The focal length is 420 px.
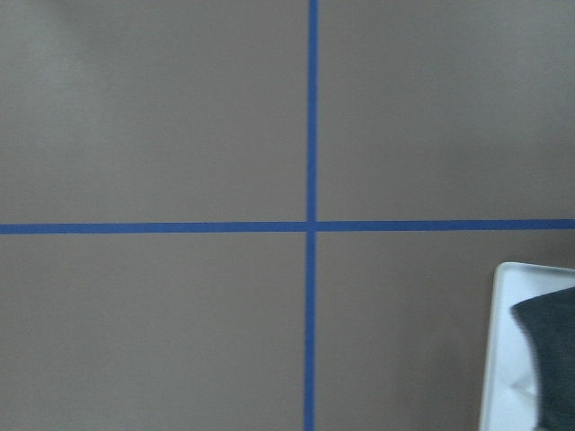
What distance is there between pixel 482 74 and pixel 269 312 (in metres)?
0.326

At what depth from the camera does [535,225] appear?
0.415 metres

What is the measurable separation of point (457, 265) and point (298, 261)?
15.6cm

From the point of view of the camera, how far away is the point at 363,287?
407 mm

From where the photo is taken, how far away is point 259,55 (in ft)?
1.426

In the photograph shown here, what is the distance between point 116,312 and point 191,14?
31.4 centimetres

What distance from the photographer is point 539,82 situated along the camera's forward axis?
433 mm

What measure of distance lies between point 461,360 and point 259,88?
334 mm

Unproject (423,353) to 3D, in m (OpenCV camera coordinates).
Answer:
(0.130, 0.130, 0.399)

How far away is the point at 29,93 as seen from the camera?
428 millimetres

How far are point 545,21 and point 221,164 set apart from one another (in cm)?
37.5

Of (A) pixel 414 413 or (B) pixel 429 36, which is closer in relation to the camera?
(A) pixel 414 413

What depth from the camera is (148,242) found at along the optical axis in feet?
1.348

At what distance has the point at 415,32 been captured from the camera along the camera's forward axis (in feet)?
1.439

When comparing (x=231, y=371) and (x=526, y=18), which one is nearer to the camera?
(x=231, y=371)

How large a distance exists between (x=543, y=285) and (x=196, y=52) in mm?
419

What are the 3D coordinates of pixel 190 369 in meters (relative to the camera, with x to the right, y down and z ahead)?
(-0.092, 0.144, 0.397)

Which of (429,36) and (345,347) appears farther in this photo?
(429,36)

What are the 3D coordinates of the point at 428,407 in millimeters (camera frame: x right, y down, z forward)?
(132, 179, 394)

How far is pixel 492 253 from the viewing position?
1.349ft

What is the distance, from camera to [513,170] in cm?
42.1
